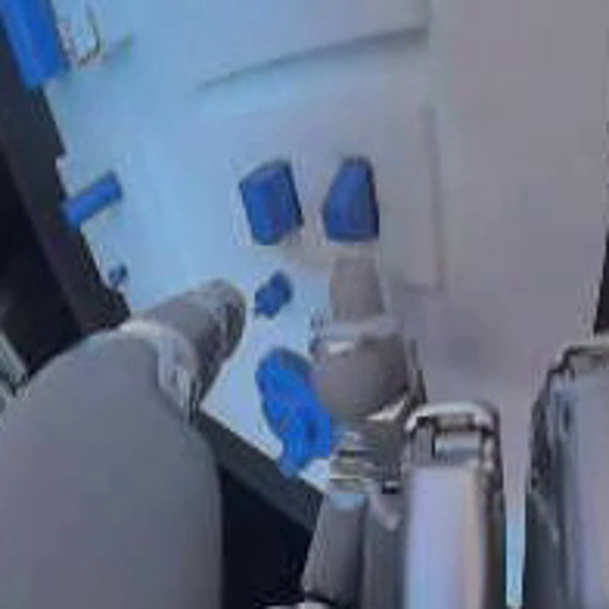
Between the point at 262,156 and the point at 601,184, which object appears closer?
the point at 601,184

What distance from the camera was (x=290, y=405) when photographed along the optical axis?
22.3 cm

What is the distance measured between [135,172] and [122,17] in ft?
0.279

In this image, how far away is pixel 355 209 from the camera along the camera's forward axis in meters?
0.130

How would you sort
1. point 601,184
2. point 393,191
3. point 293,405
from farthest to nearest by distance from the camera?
point 293,405, point 393,191, point 601,184

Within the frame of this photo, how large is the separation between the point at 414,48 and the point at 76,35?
0.178 metres

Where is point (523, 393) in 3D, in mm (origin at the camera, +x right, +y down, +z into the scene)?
(79, 24, 138)

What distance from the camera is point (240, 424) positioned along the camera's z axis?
1.052ft

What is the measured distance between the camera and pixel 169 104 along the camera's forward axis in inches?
7.70

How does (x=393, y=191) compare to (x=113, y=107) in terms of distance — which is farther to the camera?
(x=113, y=107)

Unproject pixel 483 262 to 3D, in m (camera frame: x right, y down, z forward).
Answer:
(0.057, -0.012, 0.129)

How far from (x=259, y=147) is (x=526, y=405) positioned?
0.128m

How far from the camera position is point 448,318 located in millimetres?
147

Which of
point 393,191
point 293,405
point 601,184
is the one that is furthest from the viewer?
point 293,405

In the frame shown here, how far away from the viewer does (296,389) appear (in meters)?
0.216

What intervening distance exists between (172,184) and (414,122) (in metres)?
0.149

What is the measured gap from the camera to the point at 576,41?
0.285ft

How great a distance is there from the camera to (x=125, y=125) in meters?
0.232

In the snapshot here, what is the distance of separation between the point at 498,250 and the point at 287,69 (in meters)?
0.087

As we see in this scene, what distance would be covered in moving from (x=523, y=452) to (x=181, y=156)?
0.191m

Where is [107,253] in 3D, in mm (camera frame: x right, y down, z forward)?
(-163, -37, 329)

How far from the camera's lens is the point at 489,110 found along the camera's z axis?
4.28 inches

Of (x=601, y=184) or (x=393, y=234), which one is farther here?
(x=393, y=234)
